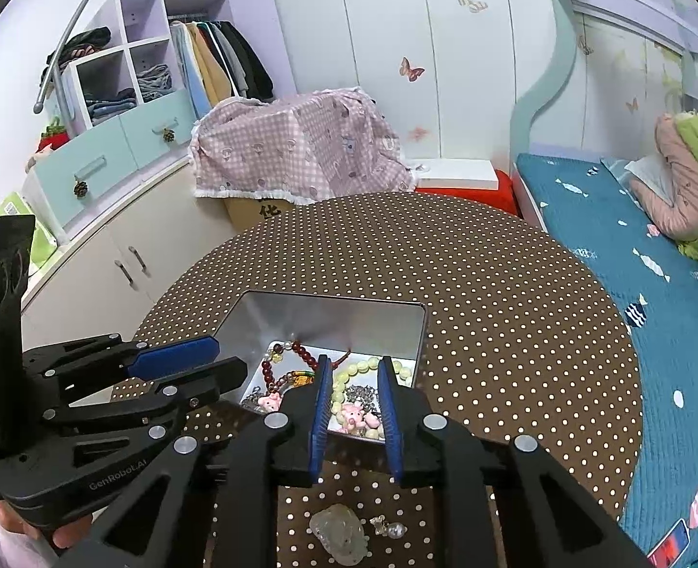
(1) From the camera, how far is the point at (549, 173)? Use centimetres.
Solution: 104.1
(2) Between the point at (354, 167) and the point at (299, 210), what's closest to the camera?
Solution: point at (299, 210)
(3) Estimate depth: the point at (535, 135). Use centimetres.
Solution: 113.8
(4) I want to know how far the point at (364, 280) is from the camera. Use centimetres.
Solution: 31.5
